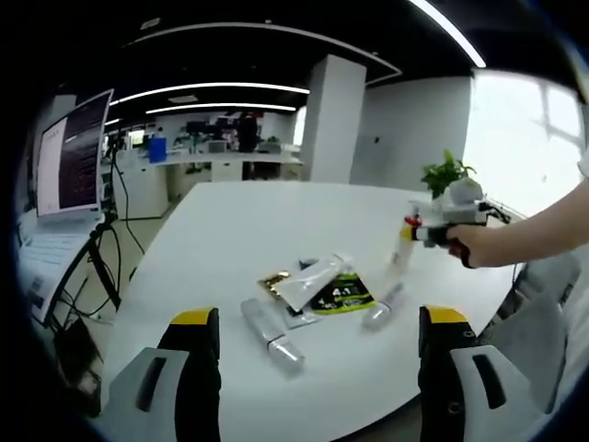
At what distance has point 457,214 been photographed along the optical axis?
248 millimetres

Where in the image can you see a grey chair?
[542, 322]

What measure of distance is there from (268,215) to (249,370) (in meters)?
0.51

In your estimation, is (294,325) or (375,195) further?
(375,195)

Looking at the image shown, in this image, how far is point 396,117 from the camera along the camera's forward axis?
267.7cm

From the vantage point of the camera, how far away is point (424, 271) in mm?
438

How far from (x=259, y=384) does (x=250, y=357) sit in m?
0.04

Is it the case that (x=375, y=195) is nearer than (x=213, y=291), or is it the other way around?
(x=213, y=291)

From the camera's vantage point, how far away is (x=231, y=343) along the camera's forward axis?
0.706 ft

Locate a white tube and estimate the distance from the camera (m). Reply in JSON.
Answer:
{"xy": [307, 282], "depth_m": 0.320}

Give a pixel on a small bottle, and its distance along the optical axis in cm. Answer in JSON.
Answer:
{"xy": [381, 308], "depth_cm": 27.8}

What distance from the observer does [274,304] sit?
11.88 inches

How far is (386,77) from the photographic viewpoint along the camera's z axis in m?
2.60

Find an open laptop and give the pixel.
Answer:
(69, 156)

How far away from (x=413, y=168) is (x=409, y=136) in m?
0.52

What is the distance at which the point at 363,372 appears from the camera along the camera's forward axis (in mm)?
199

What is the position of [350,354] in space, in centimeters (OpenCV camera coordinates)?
(5.1, 17.8, 22.7)

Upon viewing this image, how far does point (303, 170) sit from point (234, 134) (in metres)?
2.50

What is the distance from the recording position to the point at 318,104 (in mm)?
2468

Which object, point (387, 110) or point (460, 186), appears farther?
point (387, 110)

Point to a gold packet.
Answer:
(272, 282)

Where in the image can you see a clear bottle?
(271,334)

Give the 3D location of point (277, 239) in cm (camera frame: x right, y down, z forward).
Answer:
(-9.4, 3.4, 50.1)
